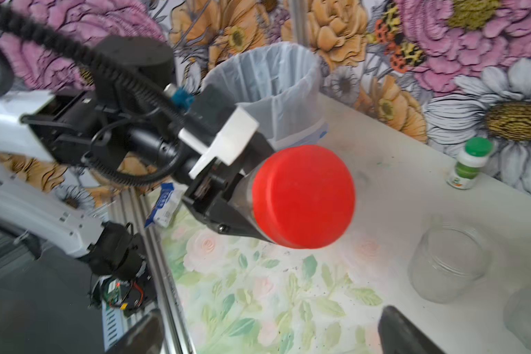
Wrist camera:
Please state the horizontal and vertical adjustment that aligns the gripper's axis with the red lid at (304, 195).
Right by 1.8 cm; up by 2.0 cm.

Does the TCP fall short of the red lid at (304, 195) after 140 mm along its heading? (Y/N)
N.

